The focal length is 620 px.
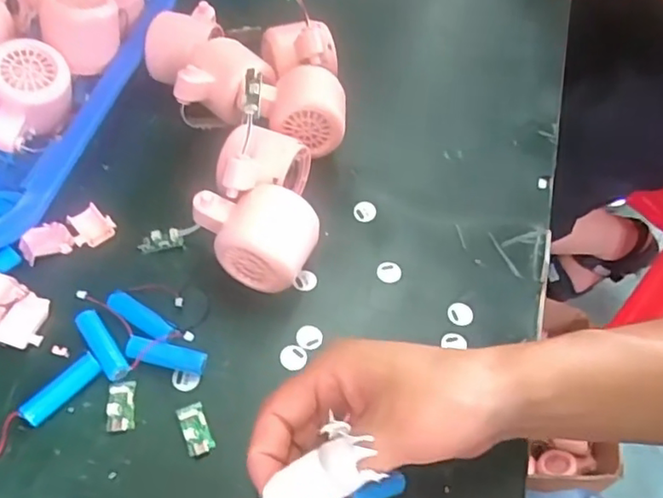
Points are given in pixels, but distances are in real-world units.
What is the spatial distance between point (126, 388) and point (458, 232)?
254 millimetres

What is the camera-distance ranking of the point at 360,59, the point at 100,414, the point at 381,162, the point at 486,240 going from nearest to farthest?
the point at 100,414 → the point at 486,240 → the point at 381,162 → the point at 360,59

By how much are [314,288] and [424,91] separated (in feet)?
0.752

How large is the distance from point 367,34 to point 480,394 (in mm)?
419

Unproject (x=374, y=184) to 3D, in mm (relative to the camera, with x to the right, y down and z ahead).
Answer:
(34, -51, 487)

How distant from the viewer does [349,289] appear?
1.400 feet

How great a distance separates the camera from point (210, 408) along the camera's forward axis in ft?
1.217

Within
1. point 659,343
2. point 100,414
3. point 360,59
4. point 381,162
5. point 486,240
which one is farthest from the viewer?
point 360,59

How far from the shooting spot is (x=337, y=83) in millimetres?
469

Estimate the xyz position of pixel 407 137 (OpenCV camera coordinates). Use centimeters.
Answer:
(6.4, -9.3, 51.6)

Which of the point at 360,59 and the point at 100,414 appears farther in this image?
the point at 360,59

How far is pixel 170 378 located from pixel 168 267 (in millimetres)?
84

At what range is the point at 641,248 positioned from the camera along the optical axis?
1.001 metres

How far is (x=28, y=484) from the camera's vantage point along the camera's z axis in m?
0.336

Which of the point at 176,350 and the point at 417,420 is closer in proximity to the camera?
the point at 417,420

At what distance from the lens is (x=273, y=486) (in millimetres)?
272

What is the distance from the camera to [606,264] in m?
0.986

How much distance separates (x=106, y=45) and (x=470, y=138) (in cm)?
29.9

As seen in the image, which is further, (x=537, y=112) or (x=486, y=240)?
(x=537, y=112)

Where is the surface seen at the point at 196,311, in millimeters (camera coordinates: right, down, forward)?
(-89, 41, 405)

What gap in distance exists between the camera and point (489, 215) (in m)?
0.488

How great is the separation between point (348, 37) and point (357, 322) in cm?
31.6

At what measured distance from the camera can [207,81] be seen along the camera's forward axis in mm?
468
